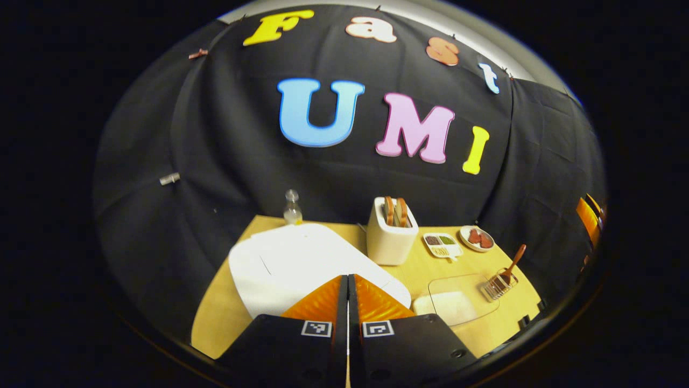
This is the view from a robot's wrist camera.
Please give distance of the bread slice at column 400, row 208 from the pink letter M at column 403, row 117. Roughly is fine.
About 416 millimetres
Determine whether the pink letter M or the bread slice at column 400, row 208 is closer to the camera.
The bread slice
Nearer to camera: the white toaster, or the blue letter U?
The white toaster
